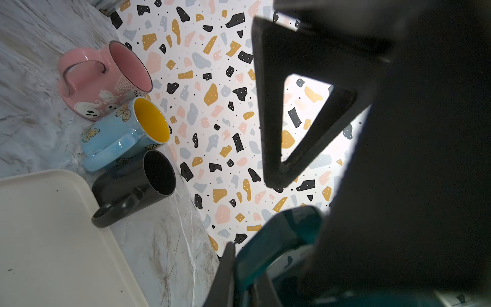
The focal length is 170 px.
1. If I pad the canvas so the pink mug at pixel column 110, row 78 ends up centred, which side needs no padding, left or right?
right
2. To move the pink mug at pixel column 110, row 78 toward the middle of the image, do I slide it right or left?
right
